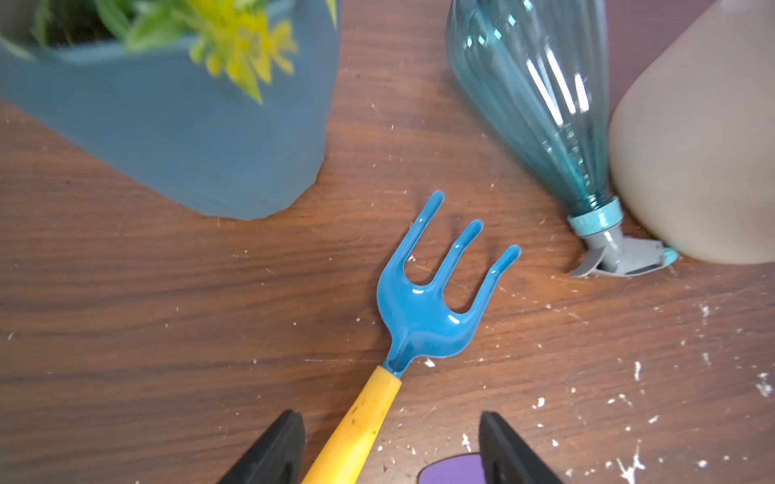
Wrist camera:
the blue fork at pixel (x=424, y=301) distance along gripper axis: 86 millimetres.
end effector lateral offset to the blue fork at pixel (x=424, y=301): 24 millimetres to the right.
